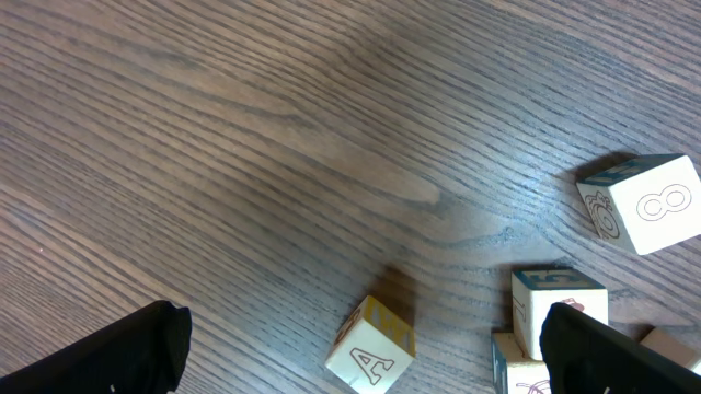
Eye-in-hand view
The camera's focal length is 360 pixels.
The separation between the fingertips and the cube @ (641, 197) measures 13 centimeters.
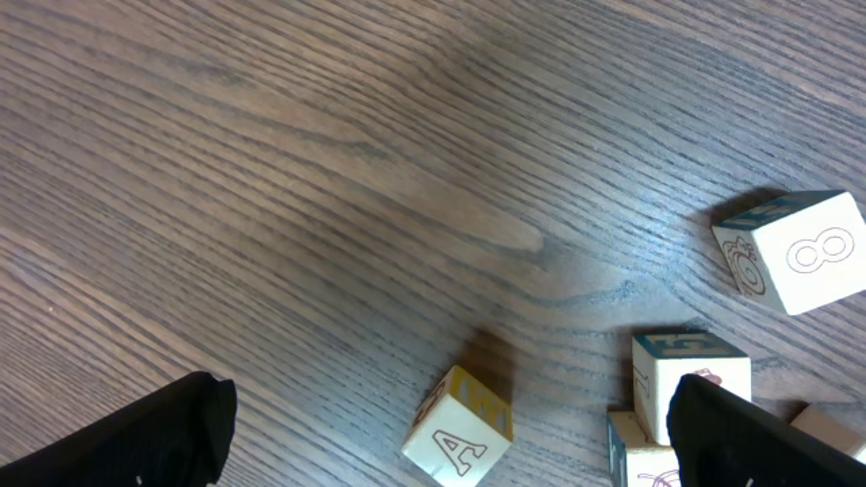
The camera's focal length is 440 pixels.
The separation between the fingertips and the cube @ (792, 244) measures 13 centimeters.
